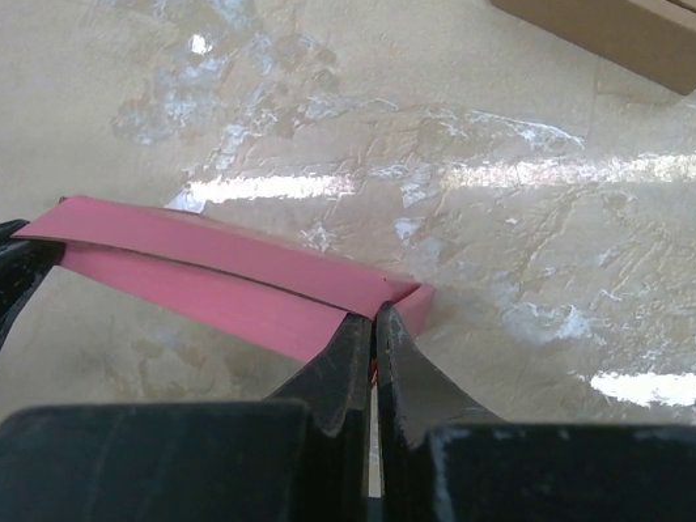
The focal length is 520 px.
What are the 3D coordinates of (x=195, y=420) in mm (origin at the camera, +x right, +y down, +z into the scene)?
(-10, 10, 34)

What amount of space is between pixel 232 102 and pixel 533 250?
16.1 cm

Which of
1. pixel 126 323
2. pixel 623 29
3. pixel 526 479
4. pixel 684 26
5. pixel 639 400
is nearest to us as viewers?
pixel 526 479

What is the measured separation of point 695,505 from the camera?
1.13 inches

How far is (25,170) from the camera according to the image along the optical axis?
294mm

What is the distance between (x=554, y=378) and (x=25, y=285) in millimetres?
204

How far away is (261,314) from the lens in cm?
16.5

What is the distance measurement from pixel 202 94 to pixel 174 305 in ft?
0.437

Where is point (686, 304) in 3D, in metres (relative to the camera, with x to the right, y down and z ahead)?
(0.137, 0.018, 0.200)

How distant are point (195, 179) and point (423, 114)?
11.8 cm

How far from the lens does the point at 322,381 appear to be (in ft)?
0.298

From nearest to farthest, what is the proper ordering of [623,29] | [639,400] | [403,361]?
1. [403,361]
2. [623,29]
3. [639,400]

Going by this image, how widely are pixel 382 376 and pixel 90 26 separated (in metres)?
0.281

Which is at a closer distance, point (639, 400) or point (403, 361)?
point (403, 361)

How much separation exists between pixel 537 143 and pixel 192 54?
176mm

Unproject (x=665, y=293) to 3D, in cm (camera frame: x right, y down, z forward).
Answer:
(13.0, 1.3, 20.2)

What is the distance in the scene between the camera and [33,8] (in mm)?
294

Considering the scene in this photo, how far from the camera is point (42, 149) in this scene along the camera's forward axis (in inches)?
11.47

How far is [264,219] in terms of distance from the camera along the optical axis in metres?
0.253

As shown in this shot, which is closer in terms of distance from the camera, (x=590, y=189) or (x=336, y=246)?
(x=590, y=189)

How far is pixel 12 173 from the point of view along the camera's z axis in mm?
297

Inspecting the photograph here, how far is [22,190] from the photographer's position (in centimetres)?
29.5

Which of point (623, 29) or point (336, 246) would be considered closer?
point (623, 29)
